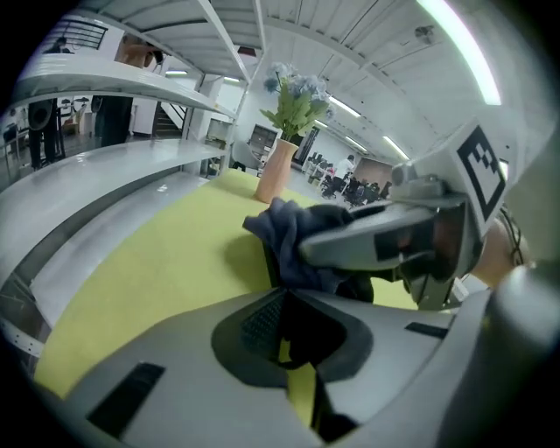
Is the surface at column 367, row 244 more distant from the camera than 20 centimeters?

no

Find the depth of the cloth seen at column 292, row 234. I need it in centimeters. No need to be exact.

11 centimeters

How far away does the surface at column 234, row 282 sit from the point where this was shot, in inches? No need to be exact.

5 inches

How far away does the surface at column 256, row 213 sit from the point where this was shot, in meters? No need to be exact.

0.24 meters

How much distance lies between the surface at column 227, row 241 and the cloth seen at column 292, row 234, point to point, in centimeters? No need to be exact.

9 centimeters

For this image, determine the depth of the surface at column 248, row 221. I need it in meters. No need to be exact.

0.14 meters

